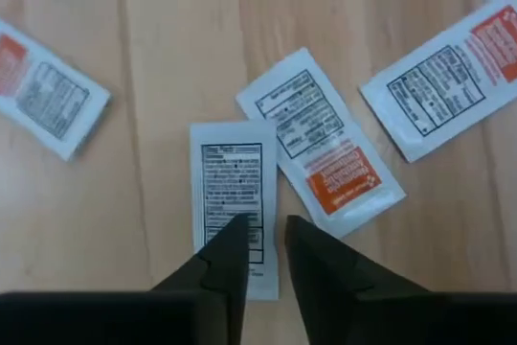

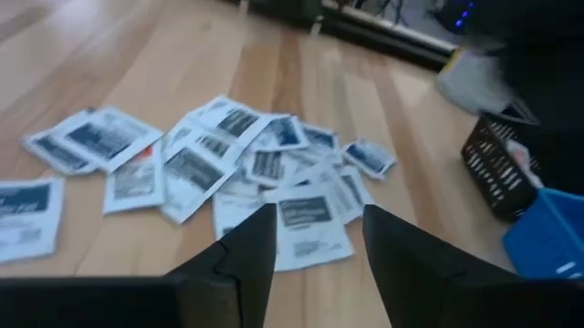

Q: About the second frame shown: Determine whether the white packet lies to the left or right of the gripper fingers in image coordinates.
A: Left
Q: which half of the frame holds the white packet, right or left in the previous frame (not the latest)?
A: Right
